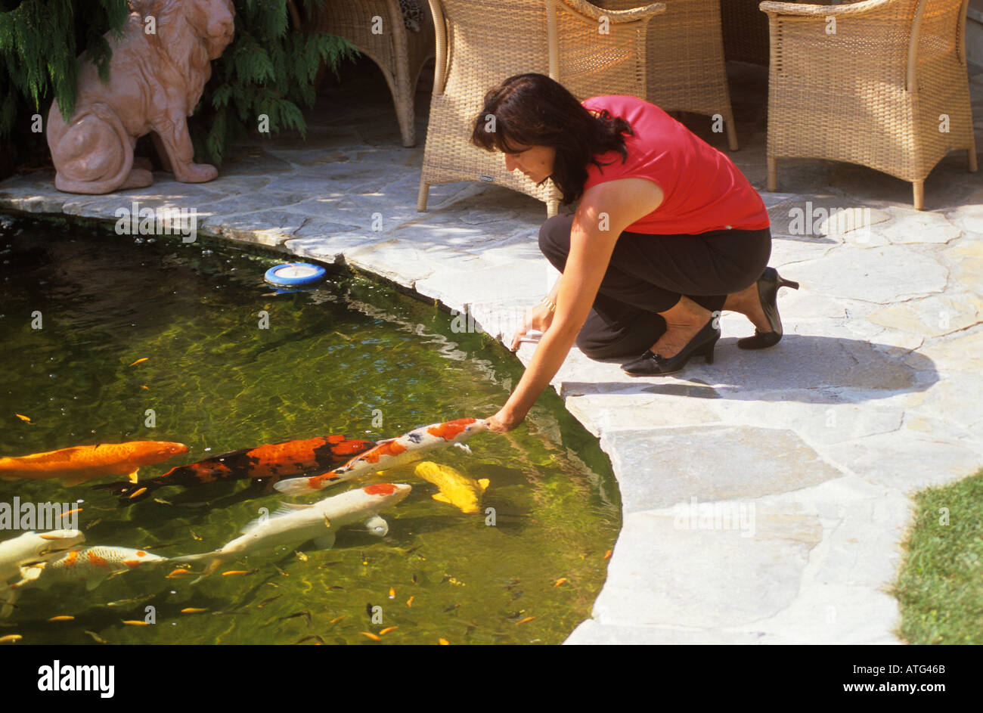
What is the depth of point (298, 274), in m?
4.707
